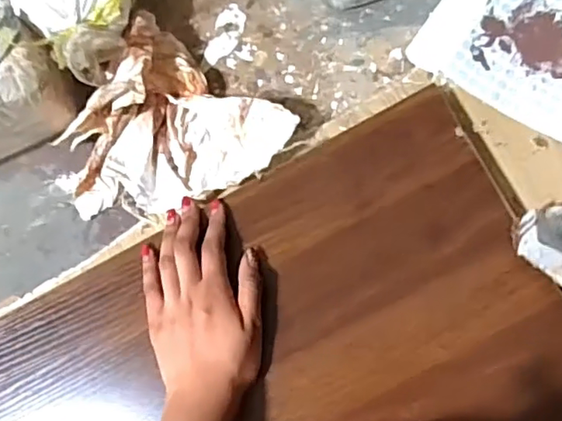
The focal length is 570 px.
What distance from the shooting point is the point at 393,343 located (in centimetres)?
47.1

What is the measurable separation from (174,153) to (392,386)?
29.3cm

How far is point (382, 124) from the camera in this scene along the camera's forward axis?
0.525m

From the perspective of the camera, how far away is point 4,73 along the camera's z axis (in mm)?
495

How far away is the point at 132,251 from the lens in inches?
20.80

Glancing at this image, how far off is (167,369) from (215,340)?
53mm

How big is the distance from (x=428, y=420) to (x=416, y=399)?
0.063ft

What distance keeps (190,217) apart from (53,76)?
16.6cm

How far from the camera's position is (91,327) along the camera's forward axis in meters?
0.518

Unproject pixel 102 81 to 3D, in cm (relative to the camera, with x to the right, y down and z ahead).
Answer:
(-15.3, -10.6, 52.3)

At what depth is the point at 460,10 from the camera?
0.559 m

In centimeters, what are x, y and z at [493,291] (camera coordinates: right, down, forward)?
(17.7, 7.0, 46.9)

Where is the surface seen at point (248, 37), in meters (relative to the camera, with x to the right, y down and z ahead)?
(-0.031, -0.161, 0.587)

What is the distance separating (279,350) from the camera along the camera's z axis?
0.480 meters

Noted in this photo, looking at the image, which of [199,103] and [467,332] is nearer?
[467,332]

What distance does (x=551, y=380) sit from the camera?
0.439m

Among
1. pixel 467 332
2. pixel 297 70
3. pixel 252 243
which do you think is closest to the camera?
pixel 467 332

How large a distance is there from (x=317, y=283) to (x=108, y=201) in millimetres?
220

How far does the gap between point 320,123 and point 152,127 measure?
0.157 m

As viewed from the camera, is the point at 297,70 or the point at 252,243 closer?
the point at 252,243

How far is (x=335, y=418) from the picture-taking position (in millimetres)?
455

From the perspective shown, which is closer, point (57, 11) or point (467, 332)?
point (467, 332)

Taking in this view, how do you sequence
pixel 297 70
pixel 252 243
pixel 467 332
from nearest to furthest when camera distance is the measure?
1. pixel 467 332
2. pixel 252 243
3. pixel 297 70
